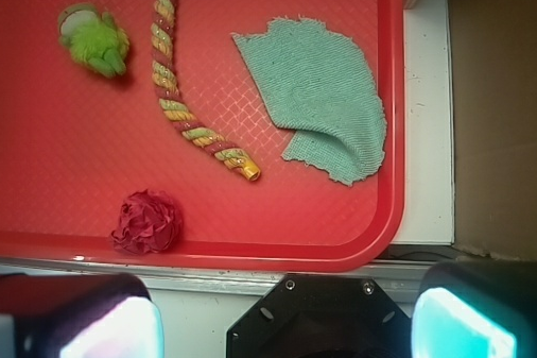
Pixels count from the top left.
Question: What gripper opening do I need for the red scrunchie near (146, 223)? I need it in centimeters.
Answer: 4.6

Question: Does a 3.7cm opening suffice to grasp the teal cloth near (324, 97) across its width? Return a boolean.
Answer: false

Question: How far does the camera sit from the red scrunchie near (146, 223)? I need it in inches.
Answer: 9.9

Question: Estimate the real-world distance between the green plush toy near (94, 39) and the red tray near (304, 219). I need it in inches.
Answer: 8.6

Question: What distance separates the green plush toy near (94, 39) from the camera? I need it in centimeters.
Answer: 26.7

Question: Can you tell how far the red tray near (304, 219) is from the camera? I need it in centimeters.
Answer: 28.3

